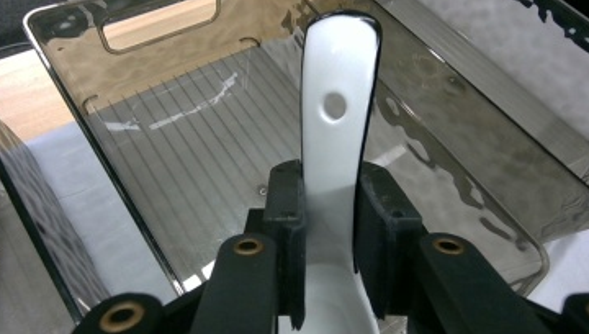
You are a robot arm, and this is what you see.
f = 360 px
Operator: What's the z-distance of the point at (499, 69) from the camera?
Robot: About 34.9 cm from the camera.
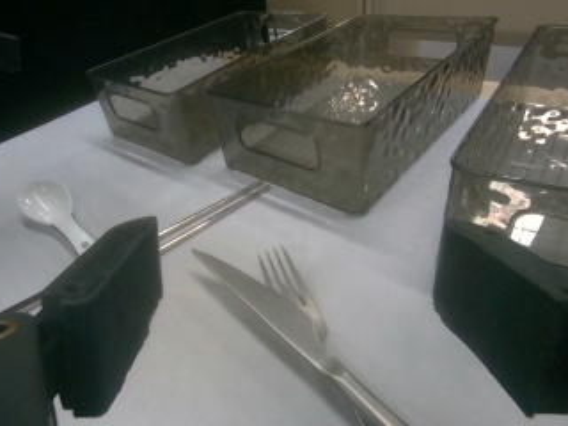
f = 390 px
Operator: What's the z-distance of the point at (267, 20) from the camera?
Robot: About 54.1 cm from the camera.
